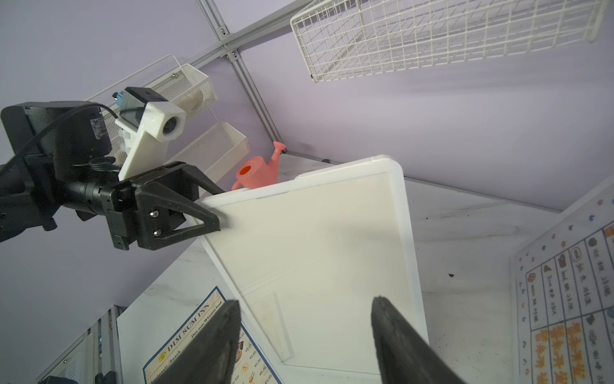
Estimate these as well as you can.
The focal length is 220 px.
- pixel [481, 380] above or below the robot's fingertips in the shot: below
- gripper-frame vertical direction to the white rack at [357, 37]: up
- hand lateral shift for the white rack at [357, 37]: 8.8cm to the right
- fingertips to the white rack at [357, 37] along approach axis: 37.1cm
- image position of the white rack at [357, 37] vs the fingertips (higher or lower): higher
